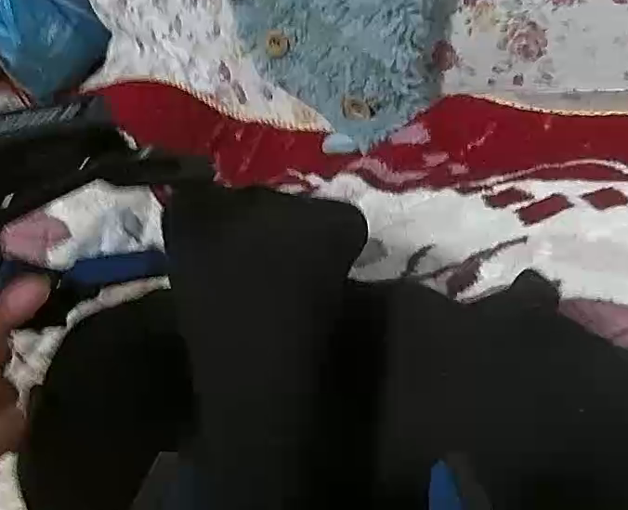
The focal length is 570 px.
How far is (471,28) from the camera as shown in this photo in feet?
1.347

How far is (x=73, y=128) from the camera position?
0.200 m

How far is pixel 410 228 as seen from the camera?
0.311m

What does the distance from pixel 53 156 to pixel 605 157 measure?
0.943 feet

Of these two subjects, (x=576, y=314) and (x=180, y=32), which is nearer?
(x=576, y=314)

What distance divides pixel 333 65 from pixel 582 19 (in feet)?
0.735

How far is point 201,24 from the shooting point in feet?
2.099

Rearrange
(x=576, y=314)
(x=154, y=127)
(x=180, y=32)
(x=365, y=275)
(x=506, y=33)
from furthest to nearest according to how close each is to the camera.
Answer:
(x=180, y=32) > (x=154, y=127) > (x=506, y=33) > (x=365, y=275) > (x=576, y=314)

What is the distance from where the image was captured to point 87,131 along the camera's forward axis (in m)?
0.205

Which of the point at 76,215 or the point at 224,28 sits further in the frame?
the point at 224,28

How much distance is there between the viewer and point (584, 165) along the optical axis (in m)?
0.302

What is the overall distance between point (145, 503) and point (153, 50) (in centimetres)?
74.5

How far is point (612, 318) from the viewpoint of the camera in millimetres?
196

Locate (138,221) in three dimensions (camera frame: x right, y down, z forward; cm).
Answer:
(-17.2, -3.5, 54.9)

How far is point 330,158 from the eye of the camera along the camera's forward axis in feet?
1.596

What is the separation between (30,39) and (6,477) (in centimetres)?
88.7

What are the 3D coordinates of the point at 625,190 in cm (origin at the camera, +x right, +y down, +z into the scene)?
(15.9, -3.7, 26.3)

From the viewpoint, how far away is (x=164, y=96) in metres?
0.619

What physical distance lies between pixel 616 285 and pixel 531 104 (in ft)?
0.765

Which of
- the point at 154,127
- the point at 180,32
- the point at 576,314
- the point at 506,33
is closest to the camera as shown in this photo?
the point at 576,314

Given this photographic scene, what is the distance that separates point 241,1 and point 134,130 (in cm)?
17.8

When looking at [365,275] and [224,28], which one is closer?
[365,275]

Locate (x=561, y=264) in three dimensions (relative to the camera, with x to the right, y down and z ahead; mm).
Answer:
(108, 2, 234)
